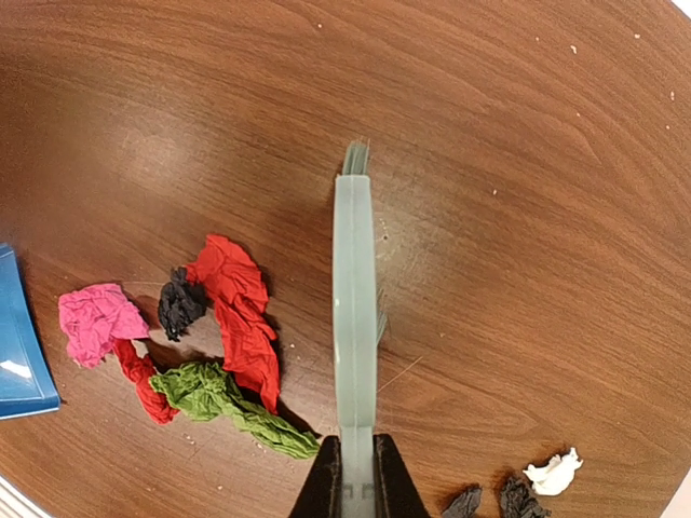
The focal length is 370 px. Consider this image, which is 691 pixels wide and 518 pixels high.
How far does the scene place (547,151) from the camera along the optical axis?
0.675ft

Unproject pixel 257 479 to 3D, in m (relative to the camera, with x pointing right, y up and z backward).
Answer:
(-0.062, -0.148, -0.206)

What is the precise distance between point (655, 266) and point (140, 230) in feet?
1.19

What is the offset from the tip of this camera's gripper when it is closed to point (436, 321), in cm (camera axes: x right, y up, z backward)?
(4.8, 1.7, -11.5)

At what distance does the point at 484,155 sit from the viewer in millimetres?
204

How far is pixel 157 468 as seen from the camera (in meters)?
0.20

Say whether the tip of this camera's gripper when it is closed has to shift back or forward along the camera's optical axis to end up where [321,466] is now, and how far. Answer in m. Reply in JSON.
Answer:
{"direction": "back", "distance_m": 0.018}

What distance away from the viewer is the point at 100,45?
0.19 m

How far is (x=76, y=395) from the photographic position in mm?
199

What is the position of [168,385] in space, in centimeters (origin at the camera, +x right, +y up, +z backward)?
(-10.4, -7.4, -18.3)

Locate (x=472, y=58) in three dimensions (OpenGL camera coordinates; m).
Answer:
(0.078, 0.126, -0.202)

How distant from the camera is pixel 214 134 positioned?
0.20 meters

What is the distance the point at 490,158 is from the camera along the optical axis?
20.4 cm

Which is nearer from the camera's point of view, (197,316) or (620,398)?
(197,316)

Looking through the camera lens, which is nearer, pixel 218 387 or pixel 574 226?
pixel 218 387

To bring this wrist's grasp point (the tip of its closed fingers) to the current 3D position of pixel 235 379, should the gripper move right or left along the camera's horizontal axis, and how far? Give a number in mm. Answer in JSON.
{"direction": "left", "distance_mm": 69}

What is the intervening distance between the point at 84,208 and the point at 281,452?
20.3 centimetres

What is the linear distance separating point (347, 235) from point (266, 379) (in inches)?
5.37

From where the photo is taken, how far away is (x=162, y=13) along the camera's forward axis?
7.58 inches

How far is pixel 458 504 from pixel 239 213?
23.9 cm

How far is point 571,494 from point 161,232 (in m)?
0.36

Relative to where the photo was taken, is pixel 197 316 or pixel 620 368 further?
pixel 620 368

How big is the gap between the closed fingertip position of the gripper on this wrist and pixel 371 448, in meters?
0.02

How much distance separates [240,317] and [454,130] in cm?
16.5

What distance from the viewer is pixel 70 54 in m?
0.19
